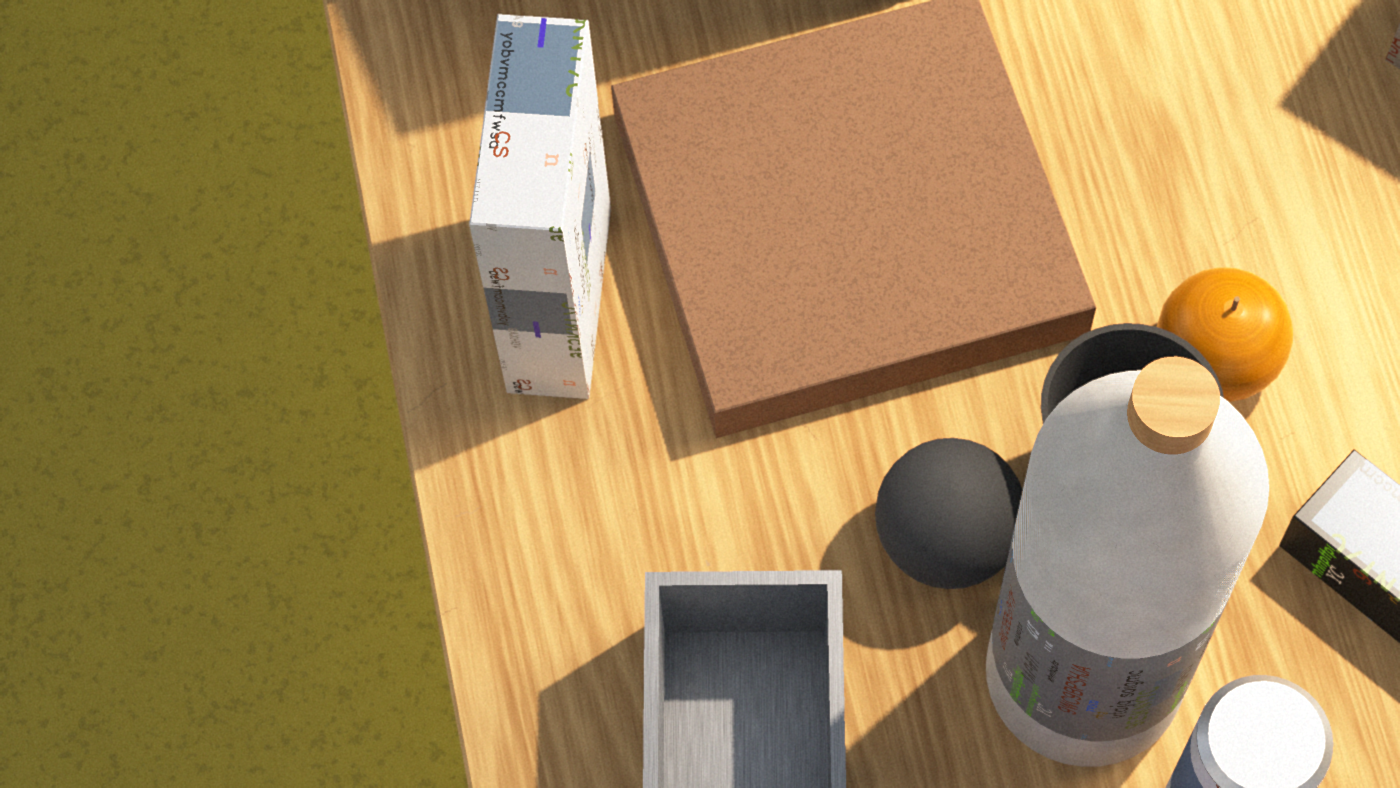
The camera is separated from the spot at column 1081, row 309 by 1.29 m.
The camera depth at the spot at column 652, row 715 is 1.18 m.
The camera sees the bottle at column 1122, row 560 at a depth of 1.02 m.
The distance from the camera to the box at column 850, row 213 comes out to 1.31 m.
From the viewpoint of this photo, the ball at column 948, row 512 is 1.22 m away.
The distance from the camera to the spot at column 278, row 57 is 2.36 m.
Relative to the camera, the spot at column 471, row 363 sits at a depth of 1.32 m.
